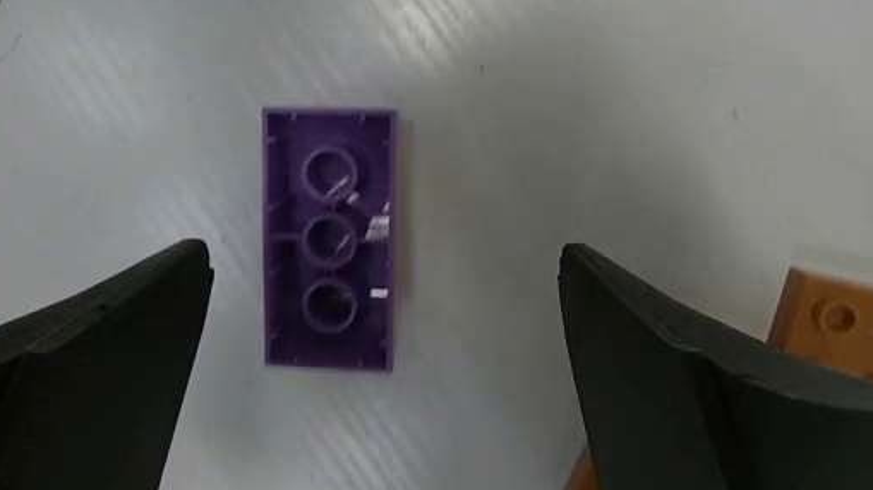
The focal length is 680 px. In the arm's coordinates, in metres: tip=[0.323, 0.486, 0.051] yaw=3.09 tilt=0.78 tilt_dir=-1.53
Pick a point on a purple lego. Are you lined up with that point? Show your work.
Purple lego: pixel (330, 158)
Going straight down, the gripper lands at: (386, 248)
Gap right in the image ≈ -0.013 m
Gap up in the image ≈ 0.020 m
Image right, in the arm's axes = (cos(yaw), sin(yaw)) = (cos(3.09), sin(3.09)) = (-0.999, 0.052)
Image up, in the arm's axes = (-sin(yaw), cos(yaw)) = (-0.052, -0.999)
Move = gap right × image right + gap up × image up = -0.013 × (-0.999, 0.052) + 0.020 × (-0.052, -0.999) = (0.012, -0.021) m
Target = tip + move = (0.323, 0.486) + (0.012, -0.021) = (0.335, 0.465) m
Distance to move = √(0.012² + (-0.021)²) = 0.024 m
Lined up (within 0.02 m)? 0.024 ≥ 0.02, so no
